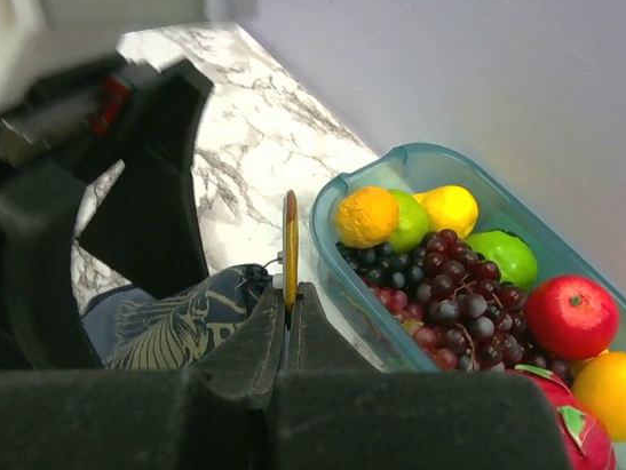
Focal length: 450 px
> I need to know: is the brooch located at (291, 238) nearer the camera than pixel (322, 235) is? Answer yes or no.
yes
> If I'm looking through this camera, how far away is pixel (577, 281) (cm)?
41.0
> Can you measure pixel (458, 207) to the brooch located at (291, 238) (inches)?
15.4
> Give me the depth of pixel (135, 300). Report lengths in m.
0.228
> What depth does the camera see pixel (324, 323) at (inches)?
4.2
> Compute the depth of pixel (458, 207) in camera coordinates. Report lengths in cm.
48.6
